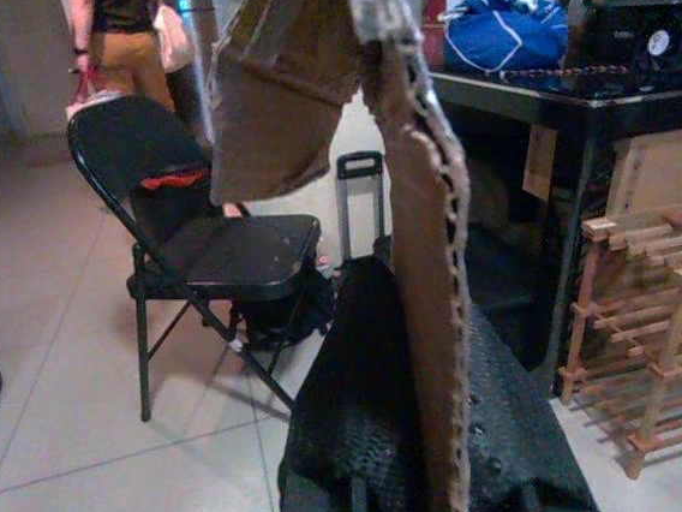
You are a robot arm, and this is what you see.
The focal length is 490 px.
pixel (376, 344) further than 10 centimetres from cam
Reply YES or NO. NO.
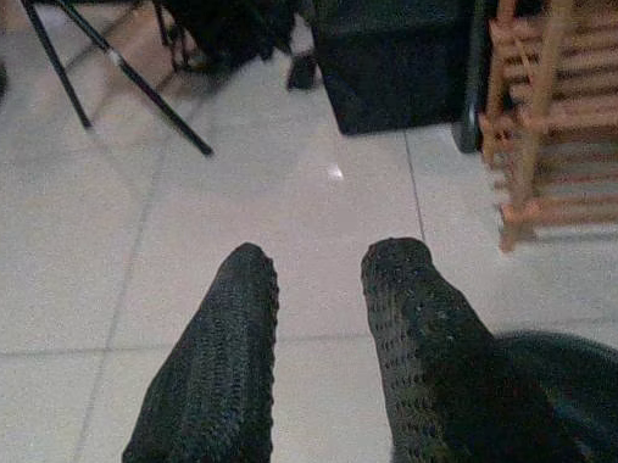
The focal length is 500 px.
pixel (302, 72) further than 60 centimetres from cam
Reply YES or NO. YES.
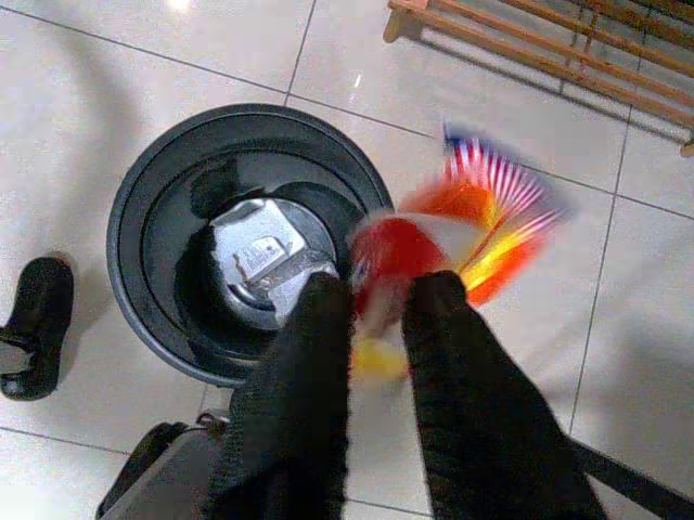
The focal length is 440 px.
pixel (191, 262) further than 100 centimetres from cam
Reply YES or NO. NO.
